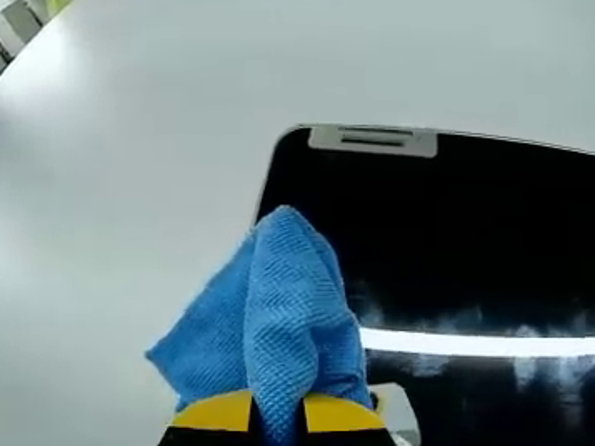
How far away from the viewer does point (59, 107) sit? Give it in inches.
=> 12.1
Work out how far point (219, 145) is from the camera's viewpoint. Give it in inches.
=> 8.5
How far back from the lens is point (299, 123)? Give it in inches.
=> 8.3
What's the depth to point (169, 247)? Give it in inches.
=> 7.3
